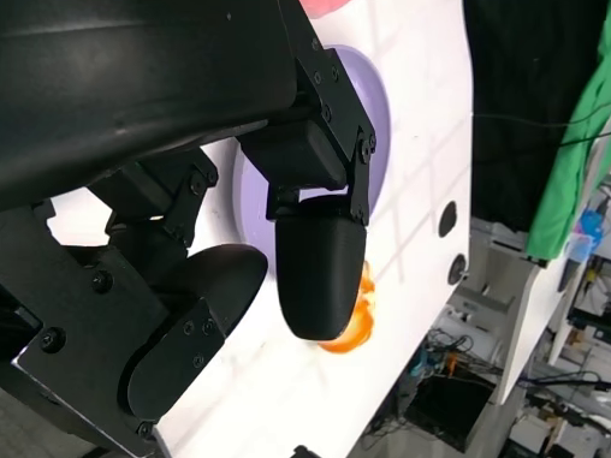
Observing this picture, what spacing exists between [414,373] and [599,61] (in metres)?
1.00

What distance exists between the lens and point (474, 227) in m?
1.13

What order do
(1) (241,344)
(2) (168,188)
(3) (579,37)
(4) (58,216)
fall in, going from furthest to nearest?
(3) (579,37)
(1) (241,344)
(4) (58,216)
(2) (168,188)

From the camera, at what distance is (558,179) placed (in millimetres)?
937

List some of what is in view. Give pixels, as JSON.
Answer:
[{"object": "plate", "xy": [377, 124]}]

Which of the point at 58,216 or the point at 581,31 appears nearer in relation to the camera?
the point at 58,216

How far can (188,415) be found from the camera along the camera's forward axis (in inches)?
15.40

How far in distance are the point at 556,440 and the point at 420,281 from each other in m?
4.81

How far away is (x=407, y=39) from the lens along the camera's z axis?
1.568ft

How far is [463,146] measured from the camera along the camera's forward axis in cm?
68.5

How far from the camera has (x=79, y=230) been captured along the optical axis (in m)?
0.27

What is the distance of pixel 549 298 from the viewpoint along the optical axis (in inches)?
57.20

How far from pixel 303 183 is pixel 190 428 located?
0.33m

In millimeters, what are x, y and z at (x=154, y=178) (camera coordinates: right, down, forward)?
(-37, -12, 115)

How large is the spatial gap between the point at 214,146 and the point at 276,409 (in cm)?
30.7

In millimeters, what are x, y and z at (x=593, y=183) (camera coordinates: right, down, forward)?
(697, -110, 1147)

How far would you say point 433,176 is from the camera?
0.64 m

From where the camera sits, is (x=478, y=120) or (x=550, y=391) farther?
(x=550, y=391)
